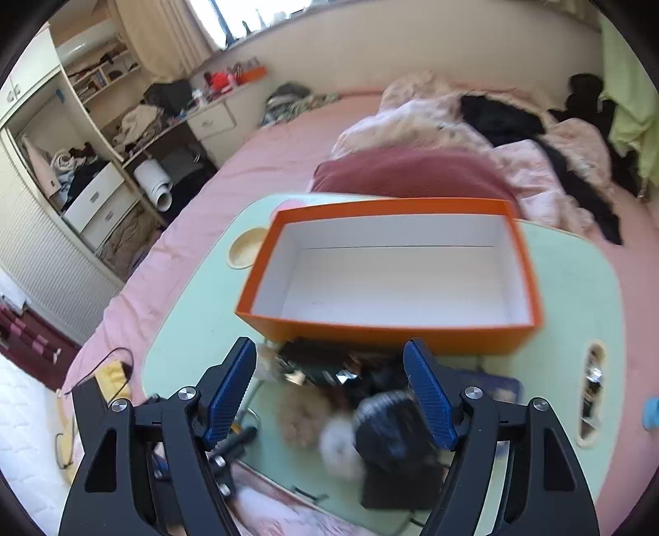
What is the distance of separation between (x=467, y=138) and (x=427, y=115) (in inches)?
4.08

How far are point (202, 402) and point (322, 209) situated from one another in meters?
0.221

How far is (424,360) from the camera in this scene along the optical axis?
8.8cm

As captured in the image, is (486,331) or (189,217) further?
(189,217)

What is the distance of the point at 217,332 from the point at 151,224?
1.804 meters

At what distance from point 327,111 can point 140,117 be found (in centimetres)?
137.7

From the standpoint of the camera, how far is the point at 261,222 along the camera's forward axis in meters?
0.377

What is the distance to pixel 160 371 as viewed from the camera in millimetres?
273

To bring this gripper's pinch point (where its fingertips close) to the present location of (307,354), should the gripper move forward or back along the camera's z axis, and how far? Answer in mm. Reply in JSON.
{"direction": "forward", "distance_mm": 66}

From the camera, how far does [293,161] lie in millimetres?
836

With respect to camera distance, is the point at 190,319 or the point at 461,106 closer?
the point at 190,319

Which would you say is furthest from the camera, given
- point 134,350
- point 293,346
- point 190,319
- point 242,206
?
point 242,206

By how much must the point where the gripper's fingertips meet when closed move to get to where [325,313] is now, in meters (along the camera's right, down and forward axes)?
(-0.004, -0.002, 0.117)

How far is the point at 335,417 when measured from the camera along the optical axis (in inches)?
6.51

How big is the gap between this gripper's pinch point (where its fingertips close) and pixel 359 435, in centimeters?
6.2

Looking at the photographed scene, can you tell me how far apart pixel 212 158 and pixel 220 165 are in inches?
3.02

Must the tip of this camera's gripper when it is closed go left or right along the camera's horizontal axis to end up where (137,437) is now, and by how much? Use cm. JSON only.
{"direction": "left", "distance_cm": 6.5}

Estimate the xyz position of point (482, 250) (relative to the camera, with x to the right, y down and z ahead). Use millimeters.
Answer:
(161, -28, 230)

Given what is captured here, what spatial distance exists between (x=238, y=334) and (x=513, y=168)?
606mm

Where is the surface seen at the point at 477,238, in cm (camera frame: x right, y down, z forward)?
(15.2, -4.0, 22.7)

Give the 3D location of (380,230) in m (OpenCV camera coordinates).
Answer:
(0.054, -0.049, 0.257)

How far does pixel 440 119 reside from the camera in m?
0.434

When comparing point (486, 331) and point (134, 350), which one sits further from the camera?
point (134, 350)

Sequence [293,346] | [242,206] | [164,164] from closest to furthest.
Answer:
1. [293,346]
2. [242,206]
3. [164,164]

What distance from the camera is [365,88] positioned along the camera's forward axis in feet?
3.362

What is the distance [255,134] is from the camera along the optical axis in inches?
44.82

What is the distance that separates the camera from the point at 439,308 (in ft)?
0.700
